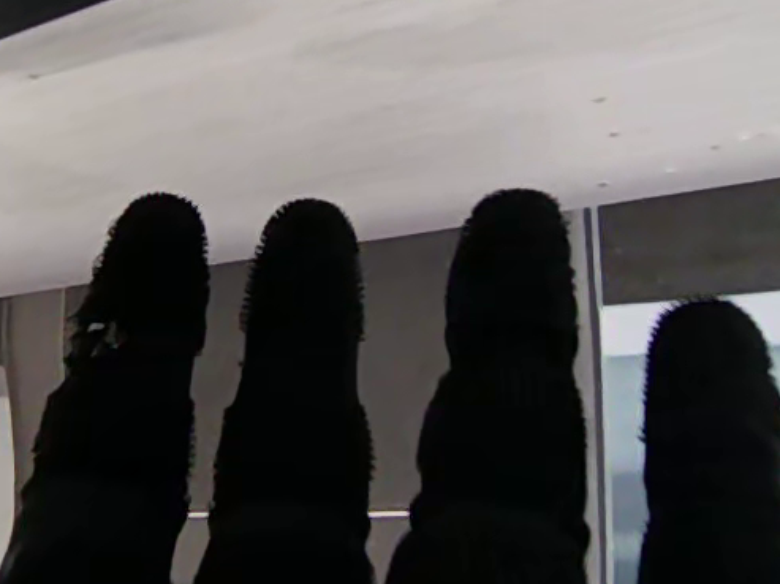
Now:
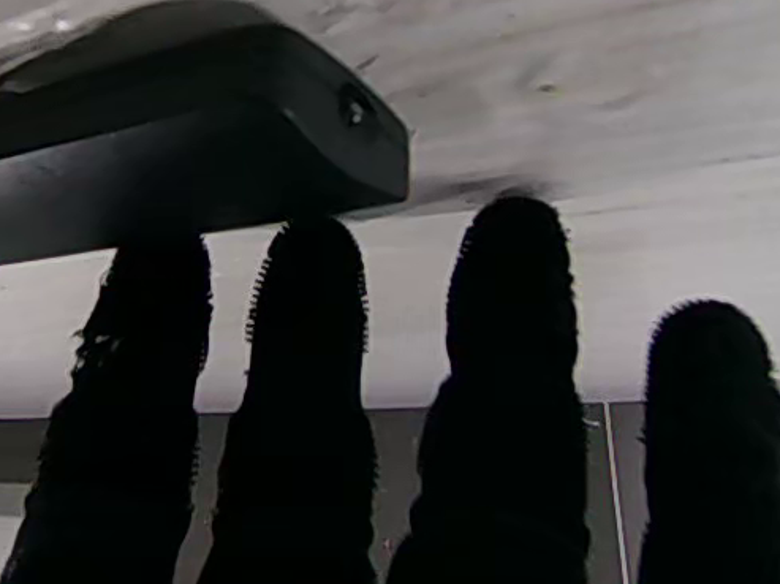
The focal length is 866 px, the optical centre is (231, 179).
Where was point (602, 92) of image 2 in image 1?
out of view
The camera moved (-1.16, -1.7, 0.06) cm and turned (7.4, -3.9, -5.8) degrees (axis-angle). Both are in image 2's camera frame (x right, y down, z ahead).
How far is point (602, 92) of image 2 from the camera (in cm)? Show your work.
In image 1: out of view, so can't triangulate
Depth ≈ 11.4 cm
